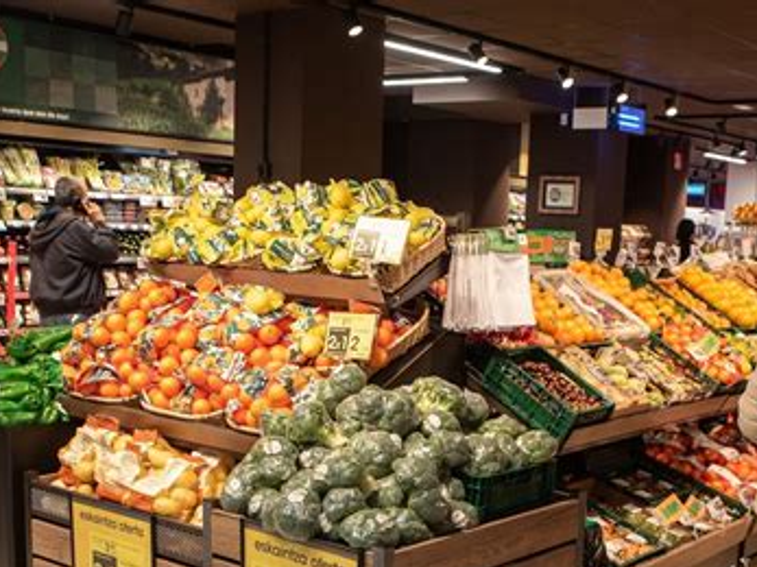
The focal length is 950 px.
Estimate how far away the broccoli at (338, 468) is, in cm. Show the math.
Opposite edges: (312, 468), (364, 468)
True span ≈ 13.1 cm
Span in the image = 364 − 312 = 52 px
Distance from the camera = focal length × true span / span in the image = 950 × 13.1 / 52 = 239.3 cm
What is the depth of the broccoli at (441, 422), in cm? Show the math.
Opposite edges: (421, 424), (459, 420)
True span ≈ 11.0 cm
Span in the image = √((459 − 421)² + (424 − 420)²) = 38 px
Distance from the camera = focal length × true span / span in the image = 950 × 11.0 / 38 = 275.0 cm
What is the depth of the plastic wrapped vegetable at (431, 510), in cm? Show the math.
Opposite edges: (410, 493), (445, 526)
True span ≈ 12.1 cm
Span in the image = √((445 − 410)² + (526 − 493)²) = 48 px
Distance from the camera = focal length × true span / span in the image = 950 × 12.1 / 48 = 239.5 cm
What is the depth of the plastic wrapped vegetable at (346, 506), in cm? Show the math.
Opposite edges: (321, 505), (366, 505)
True span ≈ 11.0 cm
Span in the image = 366 − 321 = 45 px
Distance from the camera = focal length × true span / span in the image = 950 × 11.0 / 45 = 232.2 cm
